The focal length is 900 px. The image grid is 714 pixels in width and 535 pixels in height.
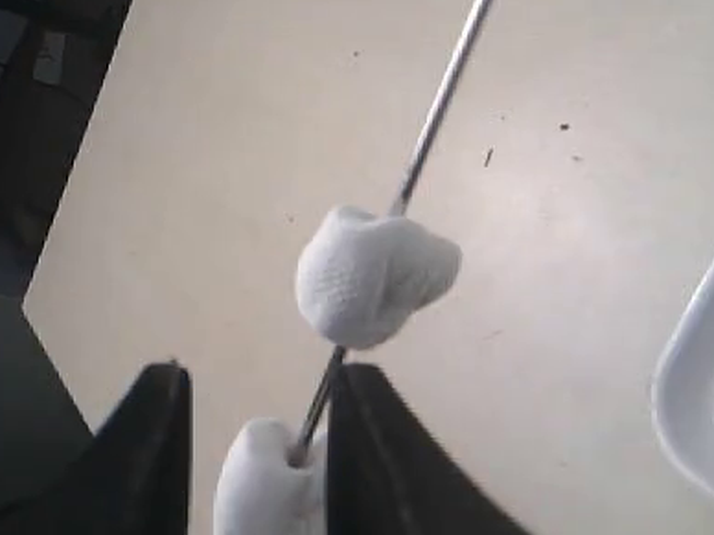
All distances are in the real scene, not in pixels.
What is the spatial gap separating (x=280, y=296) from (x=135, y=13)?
44.6 cm

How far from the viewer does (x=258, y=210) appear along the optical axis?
0.582 metres

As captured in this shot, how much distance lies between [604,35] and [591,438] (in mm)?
164

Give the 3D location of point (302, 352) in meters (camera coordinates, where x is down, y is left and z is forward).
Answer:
(0.047, 0.030, 0.510)

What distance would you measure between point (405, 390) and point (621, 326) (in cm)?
11.8

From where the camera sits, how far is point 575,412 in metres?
0.362

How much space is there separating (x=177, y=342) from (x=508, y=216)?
0.305 meters

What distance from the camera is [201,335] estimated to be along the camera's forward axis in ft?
1.987

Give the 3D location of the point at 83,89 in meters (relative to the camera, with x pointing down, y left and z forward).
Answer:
(-0.357, 0.548, 1.760)

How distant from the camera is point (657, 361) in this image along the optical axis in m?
0.338

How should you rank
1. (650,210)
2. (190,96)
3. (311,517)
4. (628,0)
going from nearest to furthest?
(311,517), (650,210), (628,0), (190,96)

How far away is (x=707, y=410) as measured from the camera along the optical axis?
32.0 centimetres

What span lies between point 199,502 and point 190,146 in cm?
27.0

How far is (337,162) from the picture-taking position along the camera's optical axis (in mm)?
522

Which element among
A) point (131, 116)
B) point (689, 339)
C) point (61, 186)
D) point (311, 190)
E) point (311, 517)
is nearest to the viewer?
point (311, 517)

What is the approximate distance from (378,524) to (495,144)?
0.349 m

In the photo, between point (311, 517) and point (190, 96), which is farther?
point (190, 96)

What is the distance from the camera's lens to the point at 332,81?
0.545 meters

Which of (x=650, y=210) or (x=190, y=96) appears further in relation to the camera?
(x=190, y=96)

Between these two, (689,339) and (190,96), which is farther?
(190,96)

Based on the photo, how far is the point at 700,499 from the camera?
12.49 inches

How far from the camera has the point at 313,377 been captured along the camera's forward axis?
0.496 meters

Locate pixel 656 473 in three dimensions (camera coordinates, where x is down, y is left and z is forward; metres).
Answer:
(0.069, -0.101, 0.332)
